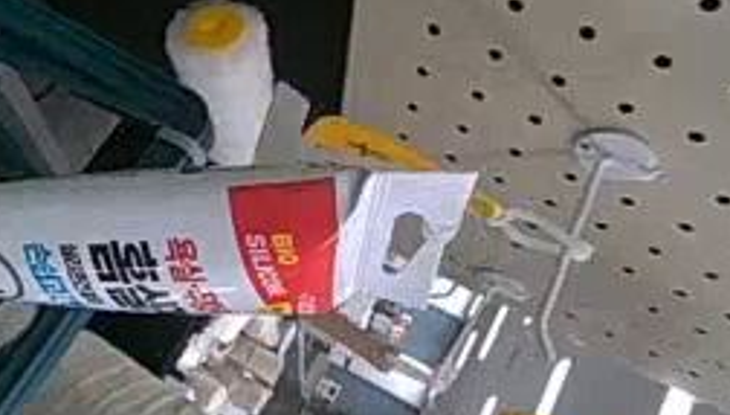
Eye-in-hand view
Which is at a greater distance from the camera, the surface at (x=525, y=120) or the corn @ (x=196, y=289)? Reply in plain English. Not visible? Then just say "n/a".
n/a
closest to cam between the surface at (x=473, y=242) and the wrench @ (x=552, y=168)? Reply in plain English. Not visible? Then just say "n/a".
n/a
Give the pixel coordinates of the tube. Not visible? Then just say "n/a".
(x=146, y=242)
